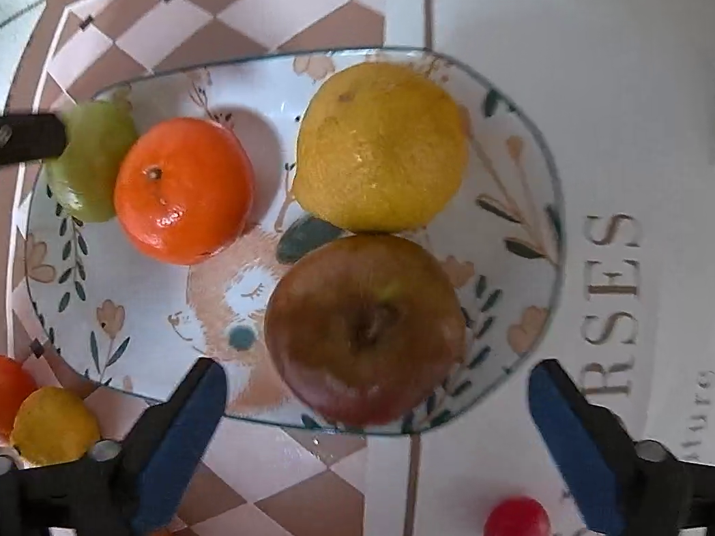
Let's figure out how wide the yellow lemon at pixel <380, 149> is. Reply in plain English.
The true width of the yellow lemon at pixel <380, 149> is 0.057 m.
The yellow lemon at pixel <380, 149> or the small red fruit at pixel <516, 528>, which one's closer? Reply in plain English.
Between the small red fruit at pixel <516, 528> and the yellow lemon at pixel <380, 149>, the lens is nearest to the yellow lemon.
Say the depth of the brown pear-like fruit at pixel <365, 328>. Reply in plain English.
Relative to the camera, the brown pear-like fruit at pixel <365, 328> sits at a depth of 0.122 m.
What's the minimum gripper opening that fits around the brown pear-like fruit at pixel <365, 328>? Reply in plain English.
A grasp on the brown pear-like fruit at pixel <365, 328> requires a jaw opening of about 0.061 m.
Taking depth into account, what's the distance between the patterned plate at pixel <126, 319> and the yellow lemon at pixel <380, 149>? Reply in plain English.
The patterned plate at pixel <126, 319> and the yellow lemon at pixel <380, 149> sit about 0.164 m from each other.
